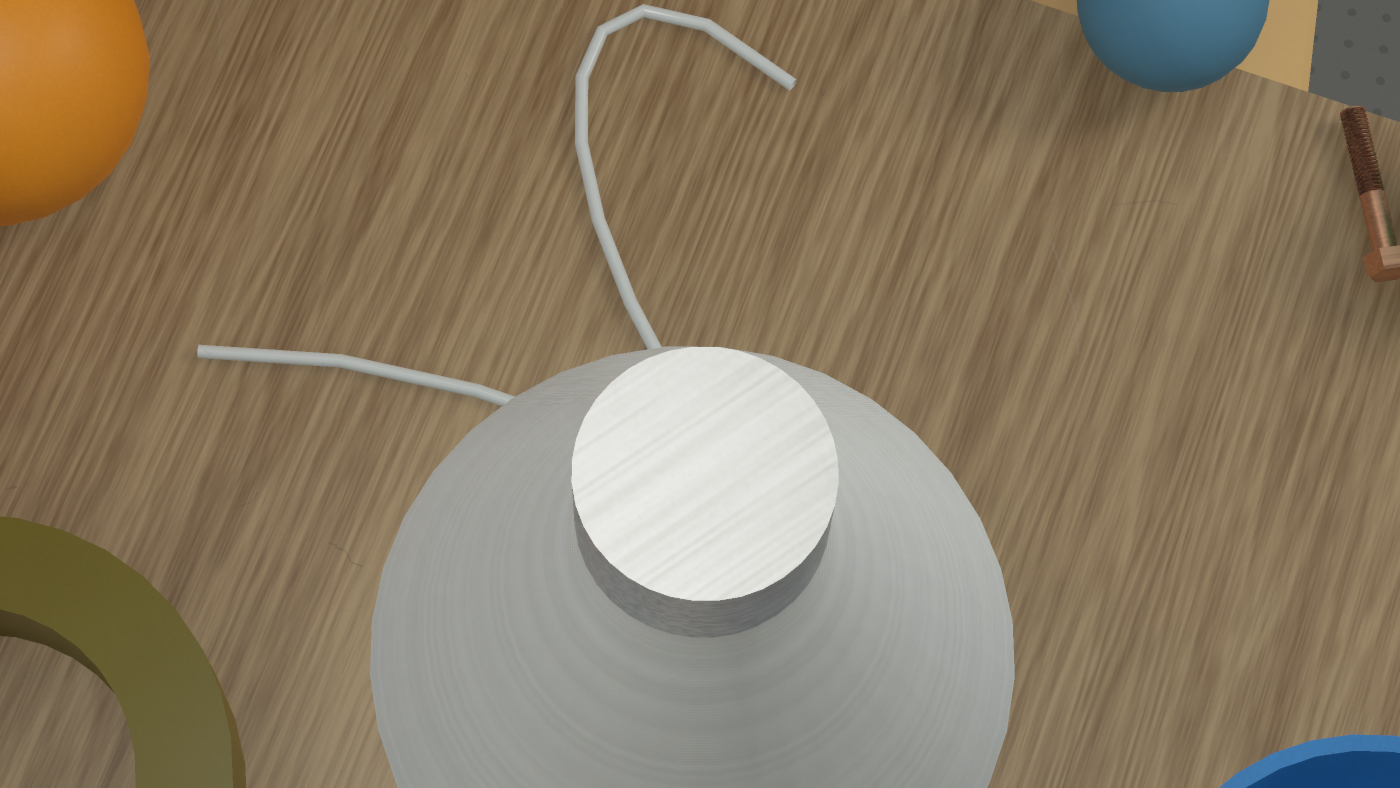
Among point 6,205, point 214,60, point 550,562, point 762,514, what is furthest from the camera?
point 214,60

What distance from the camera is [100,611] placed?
2.070 ft

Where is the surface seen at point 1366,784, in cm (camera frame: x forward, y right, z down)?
(56.3, 12.3, 7.2)

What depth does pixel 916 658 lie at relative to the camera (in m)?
0.39

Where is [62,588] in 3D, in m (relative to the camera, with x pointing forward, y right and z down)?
(0.632, -0.132, 0.040)

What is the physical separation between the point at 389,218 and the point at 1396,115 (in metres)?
0.90

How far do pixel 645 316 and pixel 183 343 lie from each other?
103mm

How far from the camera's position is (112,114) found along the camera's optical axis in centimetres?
65.0

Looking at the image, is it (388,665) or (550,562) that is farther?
(388,665)

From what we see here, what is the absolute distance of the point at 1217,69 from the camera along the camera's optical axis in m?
0.68

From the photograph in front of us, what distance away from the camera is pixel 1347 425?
2.216ft

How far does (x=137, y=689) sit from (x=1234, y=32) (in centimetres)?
27.5

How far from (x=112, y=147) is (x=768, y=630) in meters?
0.34

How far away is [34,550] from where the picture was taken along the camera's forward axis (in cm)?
63.5

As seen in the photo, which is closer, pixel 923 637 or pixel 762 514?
pixel 762 514

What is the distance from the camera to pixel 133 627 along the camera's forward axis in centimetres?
63.0

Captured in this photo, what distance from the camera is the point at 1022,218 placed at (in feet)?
2.27
